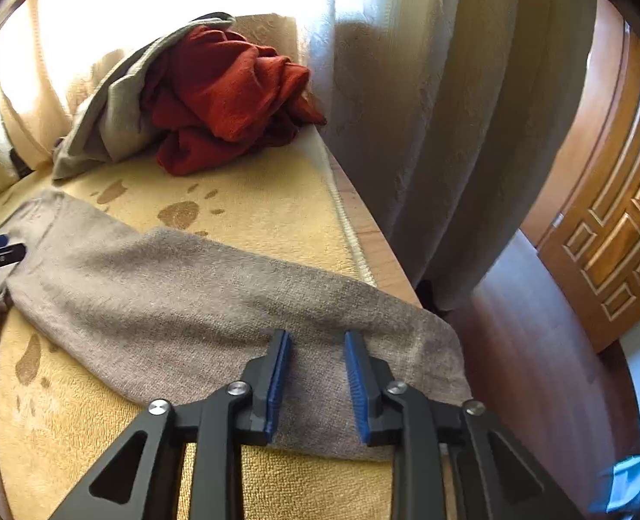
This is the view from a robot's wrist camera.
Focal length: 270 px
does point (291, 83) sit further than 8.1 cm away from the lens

Yes

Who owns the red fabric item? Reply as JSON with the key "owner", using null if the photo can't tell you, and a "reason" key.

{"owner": null, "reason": "The photo does not show who owns it."}

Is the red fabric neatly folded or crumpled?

Crumpled in a heap

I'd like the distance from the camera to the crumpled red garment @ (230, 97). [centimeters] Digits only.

18.6

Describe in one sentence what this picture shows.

A gripper with black and blue fingers is positioned at a grey piece of fabric lying on a yellow cloth with brown paw prints, with a red and grey pile of fabric, curtains and a wooden door beyond.

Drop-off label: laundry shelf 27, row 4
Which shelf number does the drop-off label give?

Shelf 27

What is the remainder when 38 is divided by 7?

The remainder is 3.

